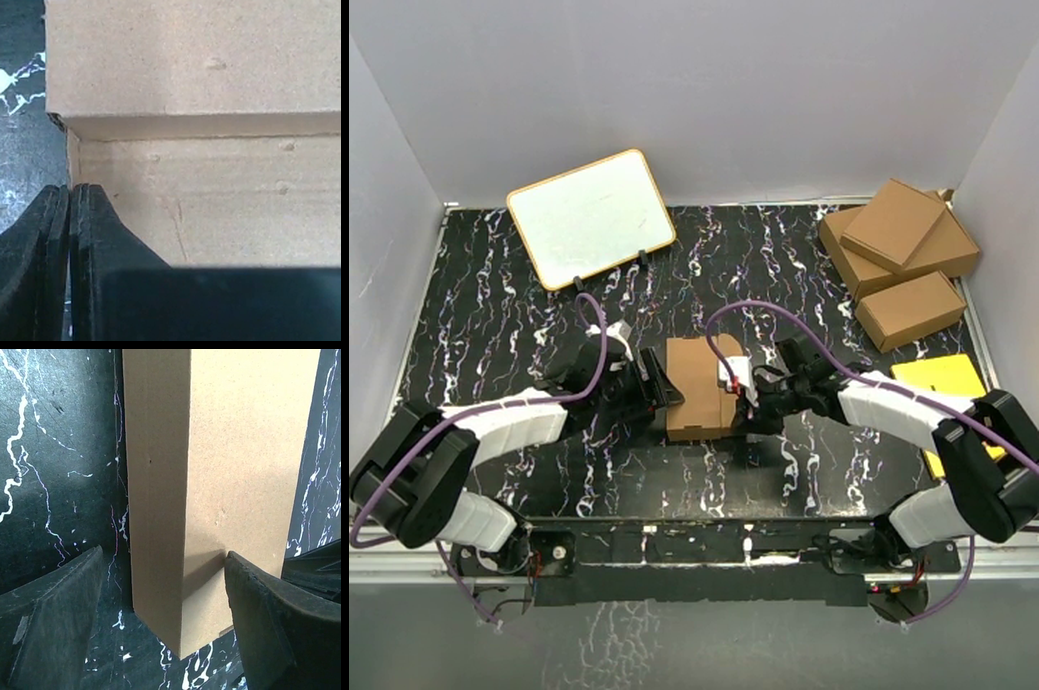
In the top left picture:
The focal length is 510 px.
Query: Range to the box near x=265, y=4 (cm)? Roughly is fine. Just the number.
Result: 13
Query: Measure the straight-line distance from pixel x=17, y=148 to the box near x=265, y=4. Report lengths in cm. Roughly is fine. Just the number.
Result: 10
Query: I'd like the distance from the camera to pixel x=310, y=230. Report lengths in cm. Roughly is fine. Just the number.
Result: 17
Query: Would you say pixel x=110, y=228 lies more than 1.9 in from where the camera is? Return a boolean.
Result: true
